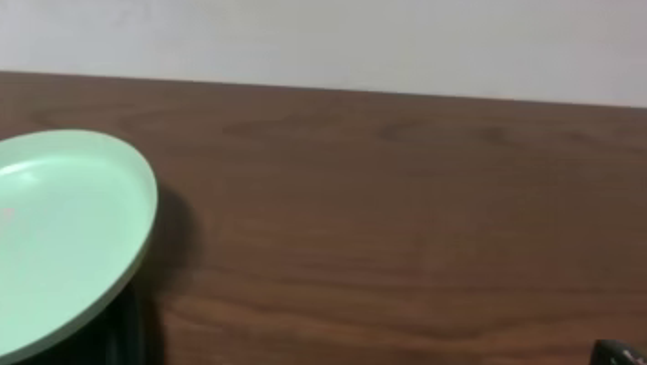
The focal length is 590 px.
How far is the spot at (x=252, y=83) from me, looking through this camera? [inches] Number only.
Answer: 24.9
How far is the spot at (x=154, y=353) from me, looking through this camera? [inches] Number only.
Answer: 12.2
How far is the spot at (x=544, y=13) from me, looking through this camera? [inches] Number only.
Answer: 22.9
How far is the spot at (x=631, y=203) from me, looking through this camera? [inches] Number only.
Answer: 18.3
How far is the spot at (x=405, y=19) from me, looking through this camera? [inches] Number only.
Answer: 23.2
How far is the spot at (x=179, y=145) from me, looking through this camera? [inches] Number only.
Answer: 20.2
